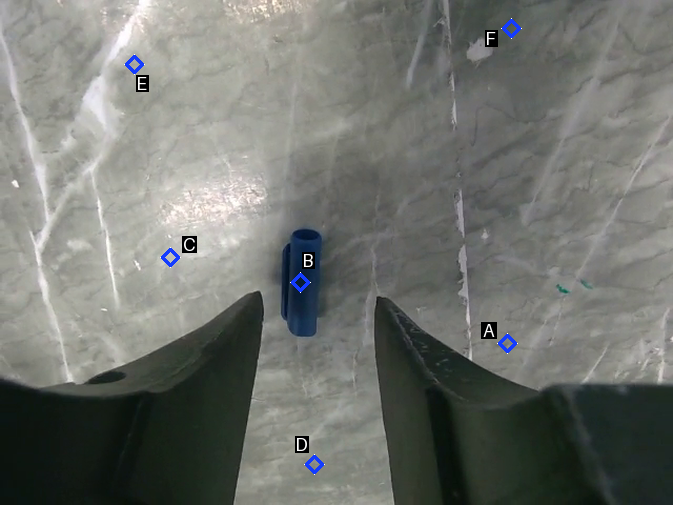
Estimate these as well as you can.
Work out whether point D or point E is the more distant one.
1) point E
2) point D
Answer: 2
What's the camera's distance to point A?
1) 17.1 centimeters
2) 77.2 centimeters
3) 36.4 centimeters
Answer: 1
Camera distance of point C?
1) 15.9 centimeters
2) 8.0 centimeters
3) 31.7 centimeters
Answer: 1
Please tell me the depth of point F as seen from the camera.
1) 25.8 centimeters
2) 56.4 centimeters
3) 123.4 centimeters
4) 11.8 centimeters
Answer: 4
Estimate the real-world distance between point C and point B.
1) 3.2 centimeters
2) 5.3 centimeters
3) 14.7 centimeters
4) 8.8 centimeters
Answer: 2
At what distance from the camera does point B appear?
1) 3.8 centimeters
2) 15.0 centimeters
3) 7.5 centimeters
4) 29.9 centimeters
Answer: 2
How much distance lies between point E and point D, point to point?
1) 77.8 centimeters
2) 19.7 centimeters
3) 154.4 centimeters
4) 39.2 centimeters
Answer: 2
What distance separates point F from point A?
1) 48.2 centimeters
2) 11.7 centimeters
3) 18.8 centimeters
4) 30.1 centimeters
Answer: 2
